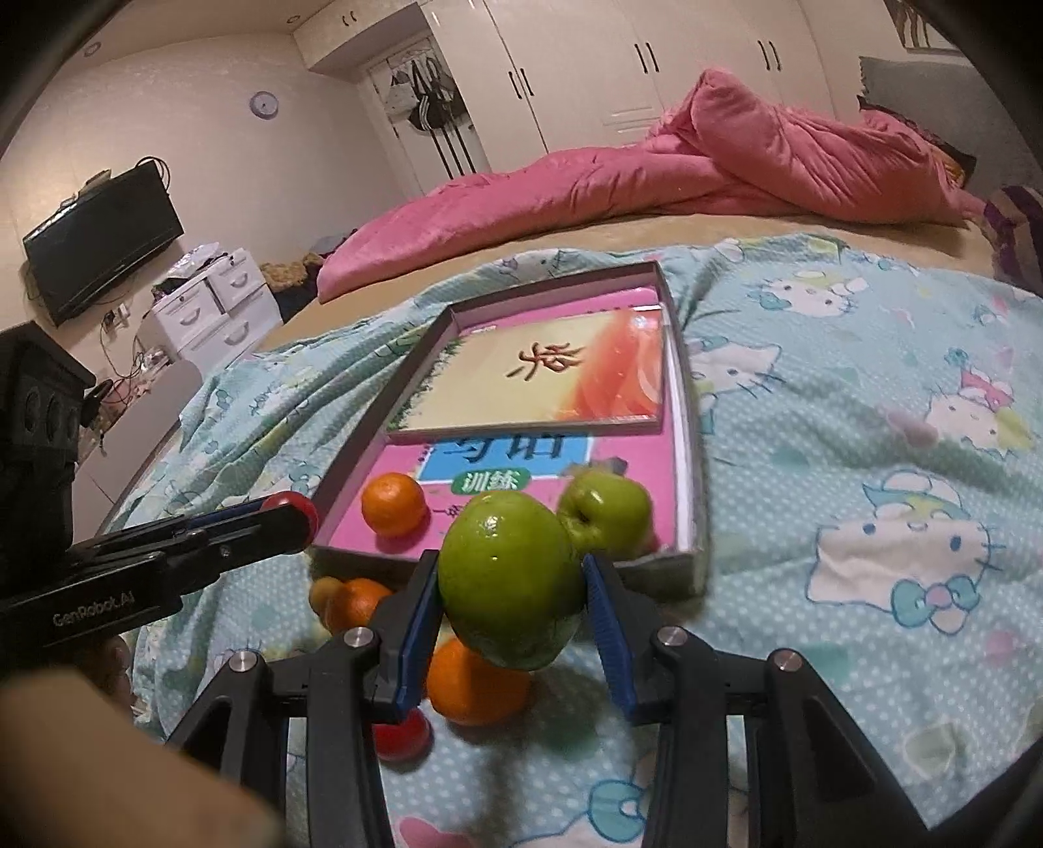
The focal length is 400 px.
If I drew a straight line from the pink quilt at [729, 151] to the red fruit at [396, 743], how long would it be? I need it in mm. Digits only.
777

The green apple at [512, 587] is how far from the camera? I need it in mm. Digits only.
94

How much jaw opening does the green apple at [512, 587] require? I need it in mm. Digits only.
44

